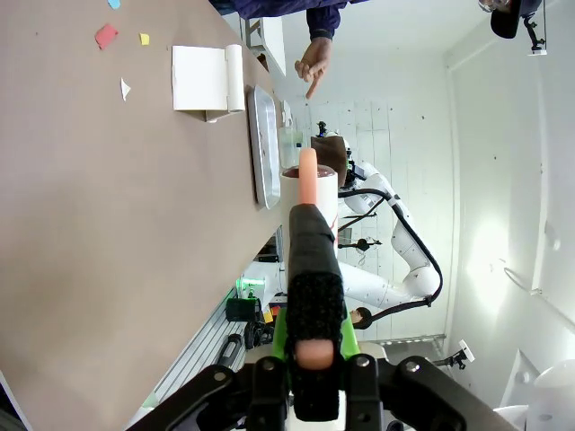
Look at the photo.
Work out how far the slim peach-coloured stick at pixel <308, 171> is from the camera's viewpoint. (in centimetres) 19.5
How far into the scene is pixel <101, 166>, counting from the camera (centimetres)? 28.0
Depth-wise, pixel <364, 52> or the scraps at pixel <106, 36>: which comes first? scraps at pixel <106, 36>
